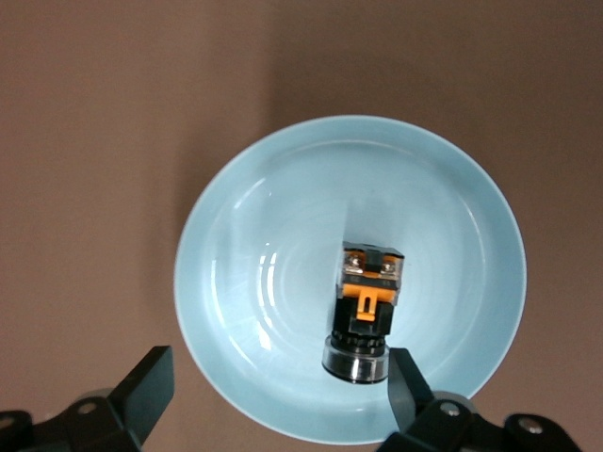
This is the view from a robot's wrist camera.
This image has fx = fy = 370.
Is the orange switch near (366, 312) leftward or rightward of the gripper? Right.
